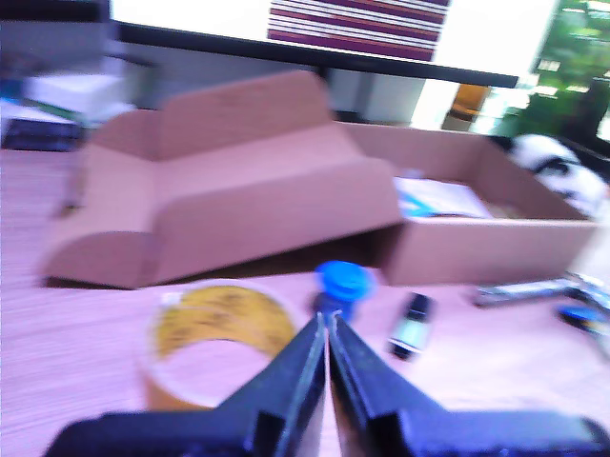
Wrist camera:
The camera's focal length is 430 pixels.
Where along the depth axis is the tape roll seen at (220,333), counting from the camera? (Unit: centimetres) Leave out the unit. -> 27.3
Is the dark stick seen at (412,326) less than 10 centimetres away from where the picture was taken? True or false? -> false
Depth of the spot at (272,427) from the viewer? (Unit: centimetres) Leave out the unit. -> 6.4
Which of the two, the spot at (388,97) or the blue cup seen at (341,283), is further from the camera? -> spot at (388,97)
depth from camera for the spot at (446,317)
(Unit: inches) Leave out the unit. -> 13.7
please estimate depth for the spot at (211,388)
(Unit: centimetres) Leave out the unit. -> 24.9
